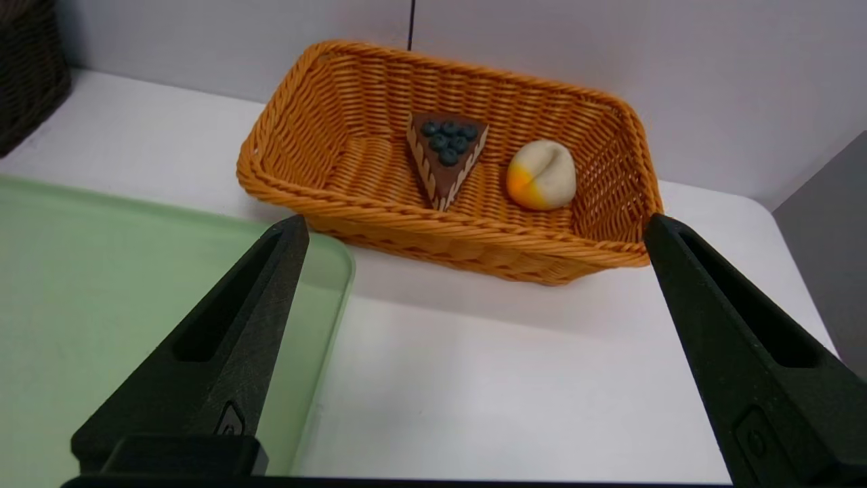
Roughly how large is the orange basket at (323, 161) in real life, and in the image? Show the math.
Actual size ≈ 29.7 cm
Opposite edges: (257, 122), (661, 208)
Size in the image = √((661 − 257)² + (208 − 122)²) = 413 px
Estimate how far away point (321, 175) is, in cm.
38.4
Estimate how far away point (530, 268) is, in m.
0.335
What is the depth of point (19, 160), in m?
0.373
